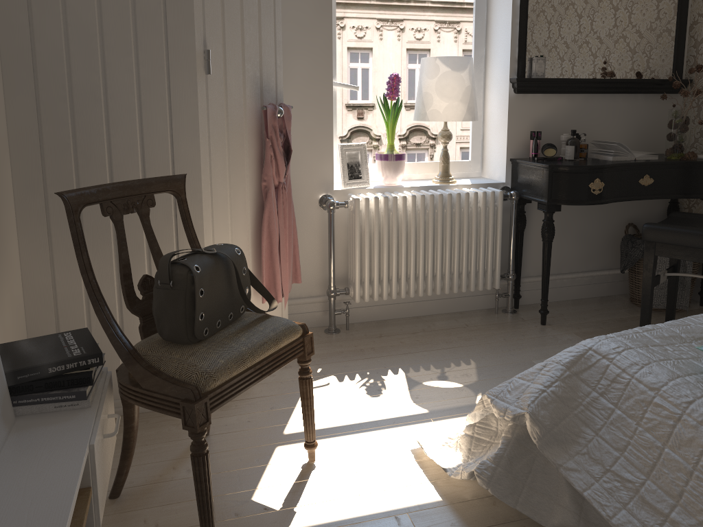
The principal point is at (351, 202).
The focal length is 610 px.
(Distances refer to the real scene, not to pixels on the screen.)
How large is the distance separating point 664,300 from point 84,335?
2.88m

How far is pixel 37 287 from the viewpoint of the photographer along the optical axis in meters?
2.07

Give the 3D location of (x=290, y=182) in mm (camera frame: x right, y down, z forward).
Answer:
(-267, -88, 2628)

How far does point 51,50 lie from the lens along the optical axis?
197 cm

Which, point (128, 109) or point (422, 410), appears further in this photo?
point (422, 410)

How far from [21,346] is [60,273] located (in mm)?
686

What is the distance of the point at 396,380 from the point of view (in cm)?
247

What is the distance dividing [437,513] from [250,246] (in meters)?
1.22

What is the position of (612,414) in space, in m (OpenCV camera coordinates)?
(0.63, 0.51, 1.45)

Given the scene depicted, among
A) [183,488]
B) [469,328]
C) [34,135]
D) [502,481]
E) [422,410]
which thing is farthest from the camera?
[469,328]

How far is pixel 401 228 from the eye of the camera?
2960 millimetres

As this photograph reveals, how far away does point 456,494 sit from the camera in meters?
1.76

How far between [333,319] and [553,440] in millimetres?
1600

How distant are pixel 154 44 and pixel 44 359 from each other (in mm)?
1126

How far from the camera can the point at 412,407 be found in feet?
7.41

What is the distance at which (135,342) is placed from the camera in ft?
7.20

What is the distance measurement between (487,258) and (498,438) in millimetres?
1476

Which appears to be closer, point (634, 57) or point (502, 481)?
point (502, 481)

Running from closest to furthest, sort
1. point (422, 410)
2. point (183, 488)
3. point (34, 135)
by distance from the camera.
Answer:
point (183, 488)
point (34, 135)
point (422, 410)

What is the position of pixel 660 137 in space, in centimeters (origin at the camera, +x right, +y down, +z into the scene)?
(177, -37, 348)

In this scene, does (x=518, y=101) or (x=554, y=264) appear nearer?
(x=518, y=101)

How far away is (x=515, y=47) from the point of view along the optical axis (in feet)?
10.3

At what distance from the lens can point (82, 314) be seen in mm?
2130
